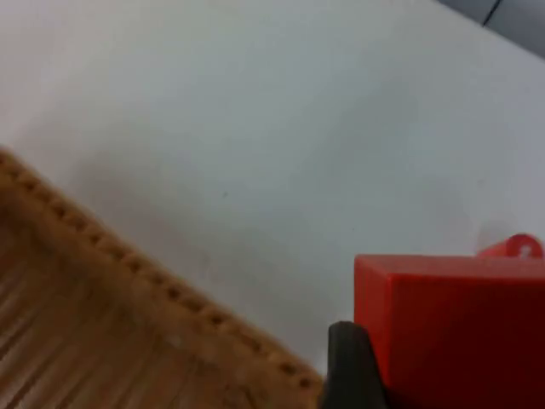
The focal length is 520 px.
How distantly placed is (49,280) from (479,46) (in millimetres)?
432

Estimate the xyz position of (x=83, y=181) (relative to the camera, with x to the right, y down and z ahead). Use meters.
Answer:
(-0.163, -0.032, 0.452)

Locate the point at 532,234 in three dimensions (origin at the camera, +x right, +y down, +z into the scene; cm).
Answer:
(21.8, 1.3, 43.8)

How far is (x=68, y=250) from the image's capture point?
1.363 feet

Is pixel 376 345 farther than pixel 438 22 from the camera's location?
No

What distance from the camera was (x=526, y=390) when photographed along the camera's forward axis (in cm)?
9.1

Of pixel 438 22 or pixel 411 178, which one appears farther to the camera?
pixel 438 22

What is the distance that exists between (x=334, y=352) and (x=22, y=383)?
36.3 centimetres

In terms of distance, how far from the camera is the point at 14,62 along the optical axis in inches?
19.14

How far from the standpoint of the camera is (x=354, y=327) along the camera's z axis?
0.370 ft

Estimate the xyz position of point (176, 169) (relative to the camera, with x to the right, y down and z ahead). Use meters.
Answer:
(-0.083, -0.043, 0.456)

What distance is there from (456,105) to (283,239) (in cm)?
20.1

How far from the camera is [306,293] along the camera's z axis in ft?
1.394

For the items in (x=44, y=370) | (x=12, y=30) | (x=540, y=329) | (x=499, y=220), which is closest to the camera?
(x=540, y=329)

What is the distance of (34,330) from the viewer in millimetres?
405

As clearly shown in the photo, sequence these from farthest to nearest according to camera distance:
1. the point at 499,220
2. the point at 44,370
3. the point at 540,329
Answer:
the point at 499,220, the point at 44,370, the point at 540,329

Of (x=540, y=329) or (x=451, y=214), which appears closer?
(x=540, y=329)

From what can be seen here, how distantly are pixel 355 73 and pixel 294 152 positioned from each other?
3.84 inches

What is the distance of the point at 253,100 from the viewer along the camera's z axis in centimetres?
47.5

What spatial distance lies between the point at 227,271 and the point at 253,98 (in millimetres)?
162

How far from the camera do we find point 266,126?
468 mm

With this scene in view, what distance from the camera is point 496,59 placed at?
48.6 cm

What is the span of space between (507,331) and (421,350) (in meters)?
0.015
